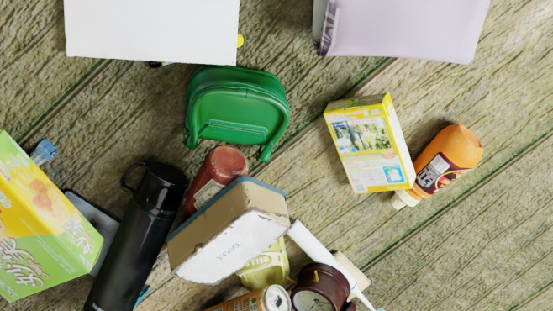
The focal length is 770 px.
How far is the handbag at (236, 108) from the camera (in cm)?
99.3
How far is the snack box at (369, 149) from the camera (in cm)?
104.1
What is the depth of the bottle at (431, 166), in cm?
108.2
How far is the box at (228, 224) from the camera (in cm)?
100.3
